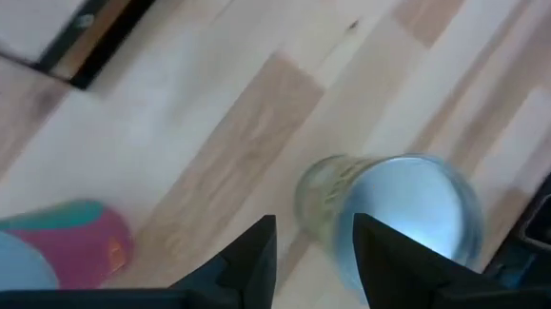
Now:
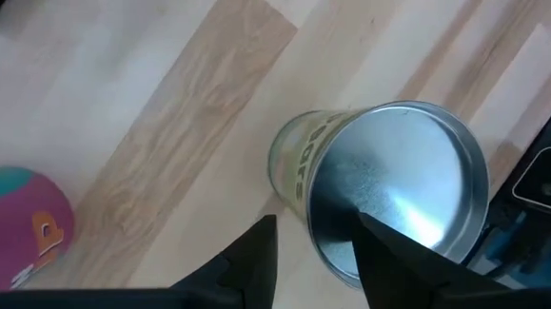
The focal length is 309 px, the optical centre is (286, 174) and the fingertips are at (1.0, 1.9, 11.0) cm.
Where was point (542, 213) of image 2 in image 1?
out of view
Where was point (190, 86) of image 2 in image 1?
[235, 137]
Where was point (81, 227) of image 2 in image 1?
[138, 253]
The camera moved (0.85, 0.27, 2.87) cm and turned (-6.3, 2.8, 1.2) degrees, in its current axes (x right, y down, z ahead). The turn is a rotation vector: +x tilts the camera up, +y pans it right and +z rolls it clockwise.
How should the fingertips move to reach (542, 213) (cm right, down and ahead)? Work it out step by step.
In image 1: out of view, so can't triangulate
Depth ≈ 19.6 cm
Right of the camera ≈ 16.5 cm
Down from the camera ≈ 2.5 cm
From the fingertips = (right, down, depth) - fingertips = (16.5, 2.5, 19.6) - (1.0, 1.9, 11.0) = (15.5, 0.6, 8.6) cm
Between the fingers? no
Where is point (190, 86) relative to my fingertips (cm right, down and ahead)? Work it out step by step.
In image 1: (235, 137)
Lens distortion: small
Corrected for the turn = (235, 137) rotated by (6.3, -2.8, -1.2) degrees = (217, 103)
Parallax in x = 217 - 190 = 27 px
Pixels from centre = 217 - 286 = -69 px
Depth = (focal length · move right - pixels from centre · move ahead) / parallax = (309 · 0.85 - (-69) · 2.87) / 27 = (262.65 - (-198.03)) / 27 = 460.68 / 27 = 17.1 cm
Right of the camera = (x - centre x) · depth / focal length = (190 - 286) · 17.1 / 309 = -5.3 cm
Down from the camera = (y - centre y) · depth / focal length = (86 - 174) · 17.1 / 309 = -4.9 cm
From the fingertips = (right, down, depth) - fingertips = (-5.3, -4.9, 17.1) - (1.0, 1.9, 11.0) = (-6.3, -6.8, 6.1) cm
Between the fingers? no
